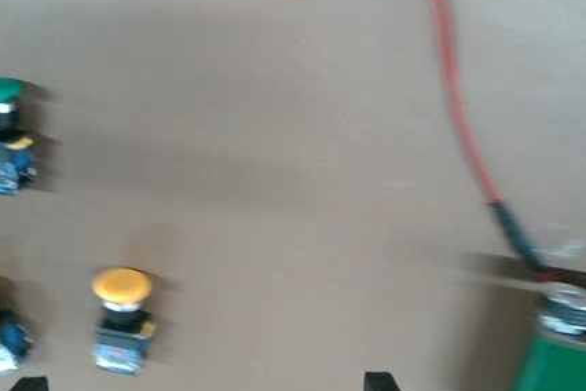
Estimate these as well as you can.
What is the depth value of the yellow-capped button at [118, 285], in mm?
Roughly 398 millimetres.

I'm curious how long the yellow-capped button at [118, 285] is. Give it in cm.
Roughly 4.3 centimetres.

